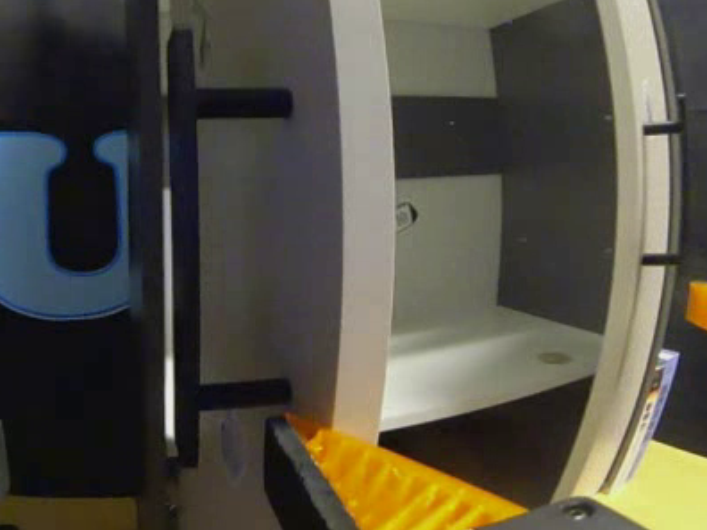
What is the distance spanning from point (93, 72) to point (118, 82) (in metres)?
0.043

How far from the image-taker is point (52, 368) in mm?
787

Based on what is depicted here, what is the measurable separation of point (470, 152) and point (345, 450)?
70.2 cm

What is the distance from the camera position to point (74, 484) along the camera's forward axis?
2.739 ft

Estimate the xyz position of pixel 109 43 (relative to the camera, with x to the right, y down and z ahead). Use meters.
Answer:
(-0.356, -0.380, 0.741)

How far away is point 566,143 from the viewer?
68.9cm

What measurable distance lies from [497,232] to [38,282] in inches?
26.90

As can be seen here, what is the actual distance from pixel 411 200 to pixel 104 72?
1.642 ft

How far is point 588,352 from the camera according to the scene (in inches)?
24.79

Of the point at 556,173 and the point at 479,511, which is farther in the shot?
the point at 556,173

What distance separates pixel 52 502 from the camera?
30.89 inches

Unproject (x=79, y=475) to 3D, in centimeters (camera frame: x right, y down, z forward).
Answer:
(-41.7, 42.9, 83.7)

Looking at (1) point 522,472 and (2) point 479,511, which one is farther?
(1) point 522,472

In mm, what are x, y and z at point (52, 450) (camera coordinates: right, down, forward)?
(-453, 373, 808)

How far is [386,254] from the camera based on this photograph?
142mm

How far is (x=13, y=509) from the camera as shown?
0.736 metres

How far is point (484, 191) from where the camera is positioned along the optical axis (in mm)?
806

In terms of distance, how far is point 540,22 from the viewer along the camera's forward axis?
0.681m

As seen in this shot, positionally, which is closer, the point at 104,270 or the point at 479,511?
the point at 479,511

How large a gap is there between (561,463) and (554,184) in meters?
0.410

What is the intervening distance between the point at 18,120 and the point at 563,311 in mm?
823
